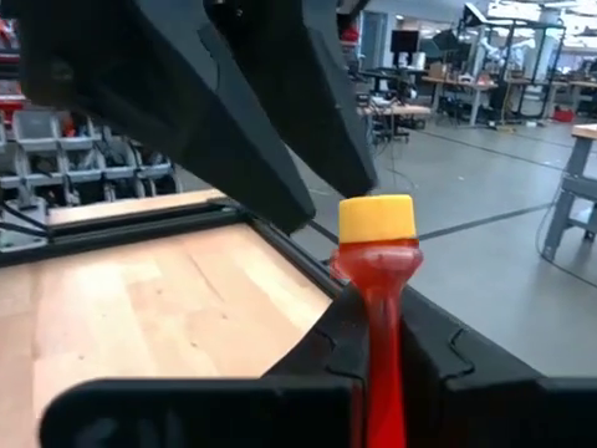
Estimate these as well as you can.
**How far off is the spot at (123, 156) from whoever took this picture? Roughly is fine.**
210 centimeters

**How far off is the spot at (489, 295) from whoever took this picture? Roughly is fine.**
201 centimeters

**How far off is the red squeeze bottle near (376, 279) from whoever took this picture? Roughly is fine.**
9 centimeters

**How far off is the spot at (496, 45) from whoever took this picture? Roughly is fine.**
551 centimeters

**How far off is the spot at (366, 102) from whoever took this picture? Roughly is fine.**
273 centimeters

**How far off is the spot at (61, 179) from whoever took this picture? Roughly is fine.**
192 centimeters

